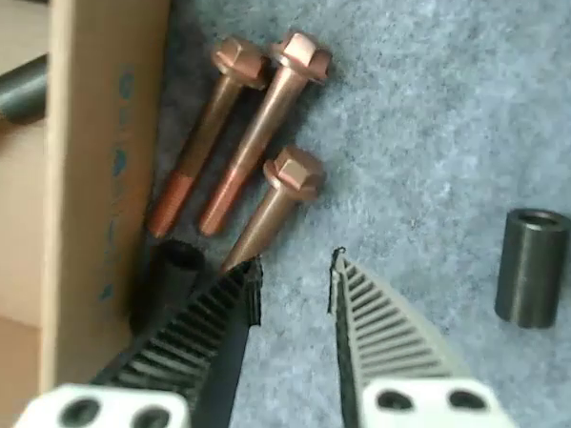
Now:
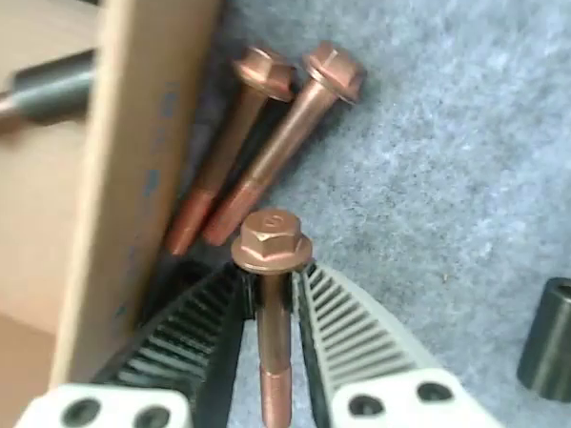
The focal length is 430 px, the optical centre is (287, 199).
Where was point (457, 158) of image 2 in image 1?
[404, 105]
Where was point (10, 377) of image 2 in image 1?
[14, 368]
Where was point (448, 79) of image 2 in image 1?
[384, 32]
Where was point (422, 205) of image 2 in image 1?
[379, 155]
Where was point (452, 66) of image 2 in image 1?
[386, 19]
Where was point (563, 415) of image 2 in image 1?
[551, 345]
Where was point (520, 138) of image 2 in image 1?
[460, 78]
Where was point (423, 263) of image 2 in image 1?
[390, 212]
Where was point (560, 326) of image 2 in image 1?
[523, 250]
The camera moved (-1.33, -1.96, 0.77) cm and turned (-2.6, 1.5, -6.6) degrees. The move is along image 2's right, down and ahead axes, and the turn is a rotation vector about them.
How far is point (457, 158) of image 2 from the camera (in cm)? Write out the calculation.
Same point in image 1: (404, 105)
Lens distortion: small
With the camera's turn undone = (404, 105) rotated by (2.6, -1.5, 6.6) degrees = (404, 99)
Disparity in y = 99 - 158 = -59 px
Pixels from centre = 99 - 199 = -100 px
Depth = (focal length × move down - pixels from centre × move ahead) / disparity = (430 × (-1.96) - (-100) × 0.77) / (-59) = (-842.8 - (-77)) / (-59) = -765.8 / (-59) = 13.0 cm
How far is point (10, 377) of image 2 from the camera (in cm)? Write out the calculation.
Same point in image 1: (14, 368)
Lens distortion: small
With the camera's turn undone = (14, 368) rotated by (2.6, -1.5, 6.6) degrees = (-14, 316)
Disparity in y = 316 - 377 = -61 px
Pixels from centre = 316 - 199 = 117 px
Depth = (focal length × move down - pixels from centre × move ahead) / disparity = (430 × (-1.96) - 117 × 0.77) / (-61) = (-842.8 - 90.09) / (-61) = -932.89 / (-61) = 15.3 cm
